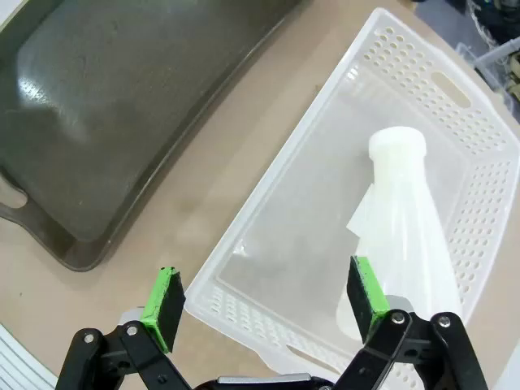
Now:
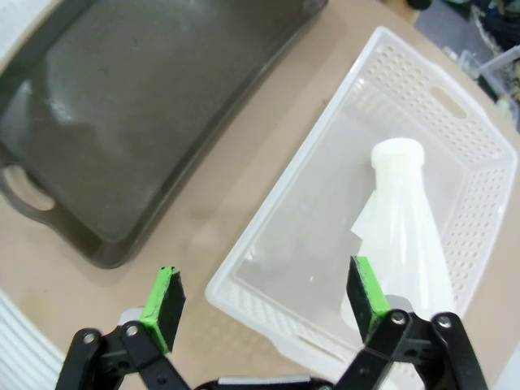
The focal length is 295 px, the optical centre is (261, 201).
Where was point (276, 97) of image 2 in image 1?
[264, 83]
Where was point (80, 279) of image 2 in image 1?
[55, 282]
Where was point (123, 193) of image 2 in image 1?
[97, 188]
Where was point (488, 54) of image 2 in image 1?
[484, 48]
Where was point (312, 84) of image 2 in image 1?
[304, 69]
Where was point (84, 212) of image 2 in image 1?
[57, 209]
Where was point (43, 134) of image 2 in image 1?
[17, 126]
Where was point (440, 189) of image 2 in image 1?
[442, 183]
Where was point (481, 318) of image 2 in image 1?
[483, 320]
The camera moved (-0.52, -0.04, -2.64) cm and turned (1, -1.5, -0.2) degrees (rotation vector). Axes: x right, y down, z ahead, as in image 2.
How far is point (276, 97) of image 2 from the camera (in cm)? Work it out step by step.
In image 1: (264, 83)
Lens distortion: too large to triangulate
Depth: about 29.1 cm
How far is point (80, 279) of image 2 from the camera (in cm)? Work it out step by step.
In image 1: (55, 282)
Lens distortion: too large to triangulate
Depth: about 25.3 cm
